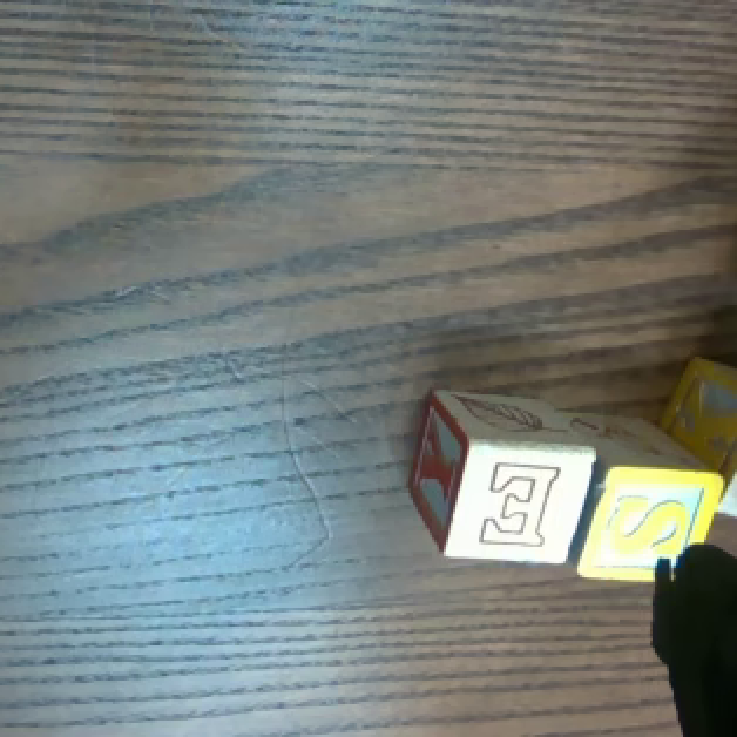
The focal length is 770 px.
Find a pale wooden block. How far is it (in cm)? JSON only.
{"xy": [501, 482], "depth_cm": 16.9}
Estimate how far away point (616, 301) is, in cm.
19.2
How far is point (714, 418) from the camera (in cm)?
18.5
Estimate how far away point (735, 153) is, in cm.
18.3
